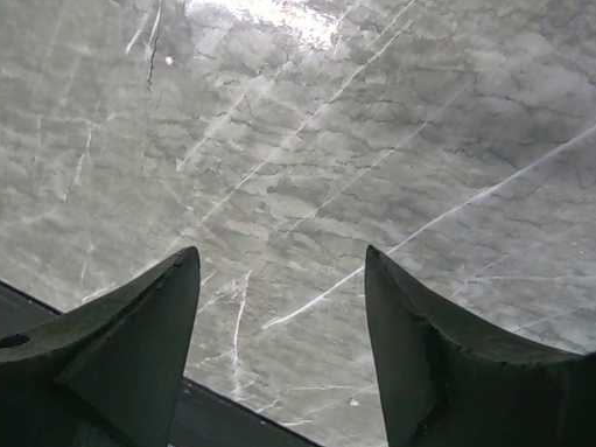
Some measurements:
Operator: The spot at (x=411, y=392) and the spot at (x=266, y=378): which one is nearer to the camera? Reply in plain English.
Robot: Comparing how far the spot at (x=411, y=392) and the spot at (x=266, y=378) are from the camera, the nearer is the spot at (x=411, y=392).
Operator: Relative to the camera, is the spot at (x=545, y=202) farther off than the spot at (x=41, y=329)? Yes or no?
Robot: yes
Operator: For my depth test, please say which of the spot at (x=586, y=139) and the spot at (x=0, y=54) is the farther object. Reply in plain English.
Robot: For the spot at (x=586, y=139) versus the spot at (x=0, y=54), the deeper object is the spot at (x=0, y=54).
Operator: Can you tell how far the spot at (x=318, y=187) is from the camera? Reply in plain English.
Robot: In this image, the depth of the spot at (x=318, y=187) is roughly 221 mm.
